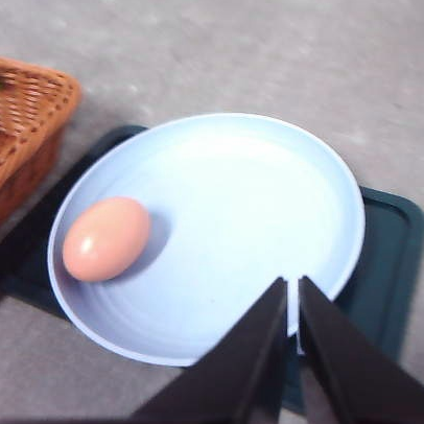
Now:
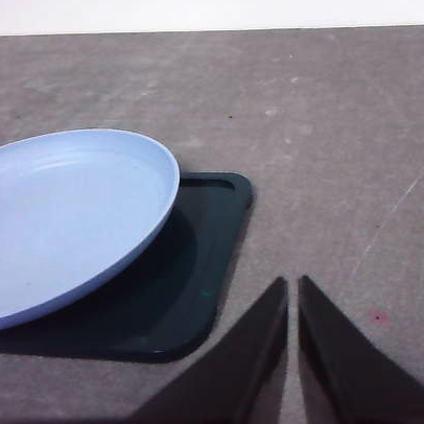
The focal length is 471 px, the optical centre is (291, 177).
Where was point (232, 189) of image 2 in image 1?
[406, 221]
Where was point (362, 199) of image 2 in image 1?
out of view
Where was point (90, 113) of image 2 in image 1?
[249, 69]
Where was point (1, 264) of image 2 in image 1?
[185, 268]
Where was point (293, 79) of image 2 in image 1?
out of view
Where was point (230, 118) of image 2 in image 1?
[398, 108]
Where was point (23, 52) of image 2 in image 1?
out of view
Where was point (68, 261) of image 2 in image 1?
[247, 280]
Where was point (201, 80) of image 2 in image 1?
[364, 42]
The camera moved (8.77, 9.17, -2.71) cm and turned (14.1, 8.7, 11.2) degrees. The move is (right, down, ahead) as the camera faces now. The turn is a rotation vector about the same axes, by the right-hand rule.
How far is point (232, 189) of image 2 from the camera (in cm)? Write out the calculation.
Match in image 1: (406, 221)
Lens distortion: small
With the camera's turn undone = (406, 221) rotated by (-14.1, -8.7, -11.2) degrees = (354, 322)
Shift in y = 322 - 189 = 133 px
Pixels from centre = 322 - 177 = 145 px
Depth = (focal length * move down - pixels from centre * move ahead) / shift = (471 * 9.17 - 145 * (-2.71)) / 133 = (4319.07 - (-392.95)) / 133 = 4712.02 / 133 = 35.4 cm
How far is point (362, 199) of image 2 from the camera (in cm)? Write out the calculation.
Match in image 1: out of view, so can't triangulate
Depth by eye ~ 34.4 cm
